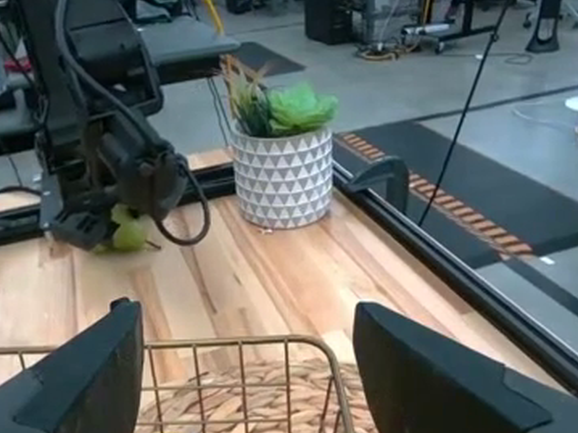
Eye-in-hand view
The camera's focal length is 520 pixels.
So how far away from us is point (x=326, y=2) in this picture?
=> Estimated at 496.2 cm.
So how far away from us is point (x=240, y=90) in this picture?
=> Estimated at 67.3 cm.
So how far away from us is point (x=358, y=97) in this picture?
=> Estimated at 375.5 cm.
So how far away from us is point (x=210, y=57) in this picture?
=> Estimated at 106.3 cm.
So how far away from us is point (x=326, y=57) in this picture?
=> Estimated at 470.0 cm.
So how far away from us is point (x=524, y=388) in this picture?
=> Estimated at 7.2 cm.
